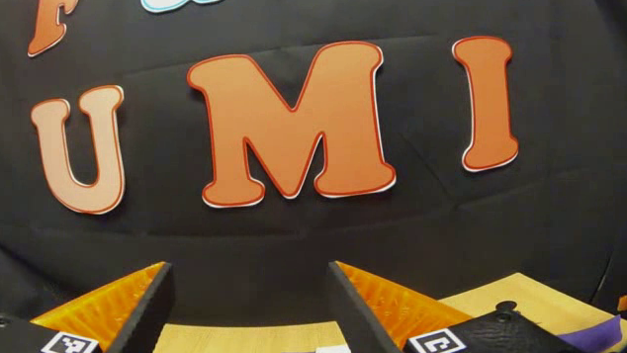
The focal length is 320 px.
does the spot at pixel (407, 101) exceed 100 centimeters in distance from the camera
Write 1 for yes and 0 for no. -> 0
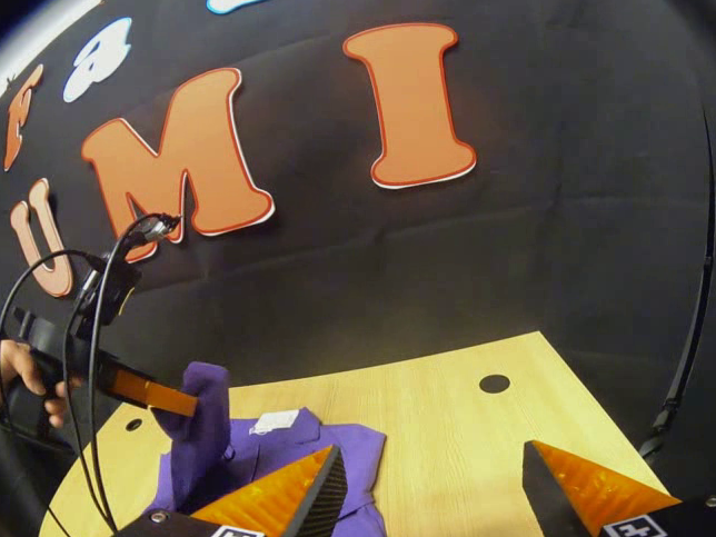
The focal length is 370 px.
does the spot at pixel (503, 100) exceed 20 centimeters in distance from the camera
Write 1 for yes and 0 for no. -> 1
